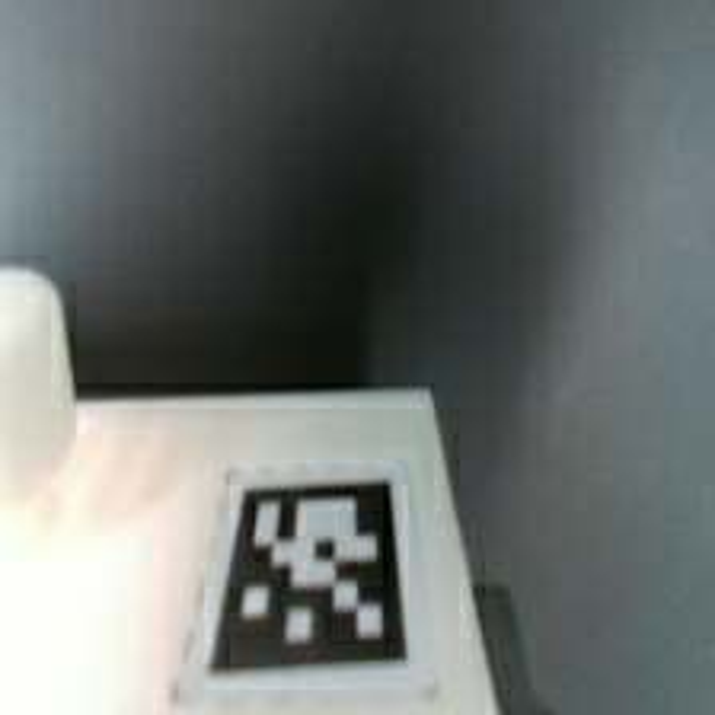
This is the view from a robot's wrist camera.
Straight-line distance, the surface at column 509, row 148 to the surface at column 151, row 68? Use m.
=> That's roughly 0.070 m.
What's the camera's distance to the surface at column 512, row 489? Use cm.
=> Estimated at 11.6 cm.
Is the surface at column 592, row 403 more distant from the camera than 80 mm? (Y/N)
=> Y
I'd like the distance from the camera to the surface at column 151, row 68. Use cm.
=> Depth: 9.5 cm.
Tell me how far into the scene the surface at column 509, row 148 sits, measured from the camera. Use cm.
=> I'd estimate 10.2 cm.
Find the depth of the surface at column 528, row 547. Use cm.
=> Roughly 11.9 cm from the viewpoint.
